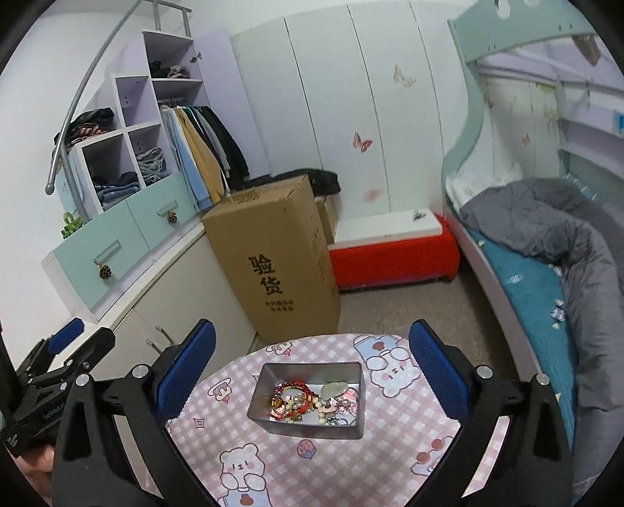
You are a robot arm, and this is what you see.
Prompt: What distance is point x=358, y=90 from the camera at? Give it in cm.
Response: Roughly 116.7 centimetres

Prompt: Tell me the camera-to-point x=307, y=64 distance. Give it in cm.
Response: Roughly 111.5 centimetres

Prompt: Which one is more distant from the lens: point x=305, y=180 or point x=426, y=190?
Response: Point x=426, y=190

